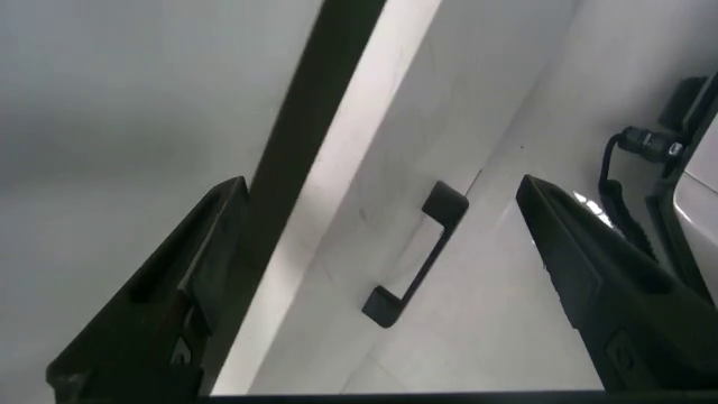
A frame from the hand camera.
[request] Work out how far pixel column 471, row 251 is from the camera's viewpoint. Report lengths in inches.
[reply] 25.4 inches
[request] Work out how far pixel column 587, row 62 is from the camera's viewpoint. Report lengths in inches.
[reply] 21.6 inches
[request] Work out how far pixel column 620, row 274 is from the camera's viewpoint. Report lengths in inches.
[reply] 3.4 inches
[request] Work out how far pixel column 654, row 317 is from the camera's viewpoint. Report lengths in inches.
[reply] 2.9 inches
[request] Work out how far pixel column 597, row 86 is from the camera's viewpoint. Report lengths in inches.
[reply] 21.4 inches
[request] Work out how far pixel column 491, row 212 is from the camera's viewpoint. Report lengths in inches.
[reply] 24.6 inches
